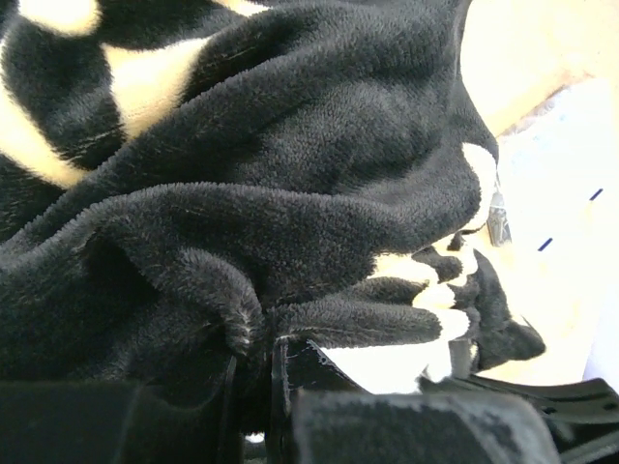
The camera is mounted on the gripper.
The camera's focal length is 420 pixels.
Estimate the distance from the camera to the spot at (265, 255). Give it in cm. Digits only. 10.7
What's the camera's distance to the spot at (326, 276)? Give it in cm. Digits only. 11.6
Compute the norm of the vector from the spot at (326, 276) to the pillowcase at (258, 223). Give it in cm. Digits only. 2.5
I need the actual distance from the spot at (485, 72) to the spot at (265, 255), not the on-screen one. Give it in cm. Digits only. 43.4
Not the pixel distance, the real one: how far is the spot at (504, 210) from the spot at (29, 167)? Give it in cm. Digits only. 44.6
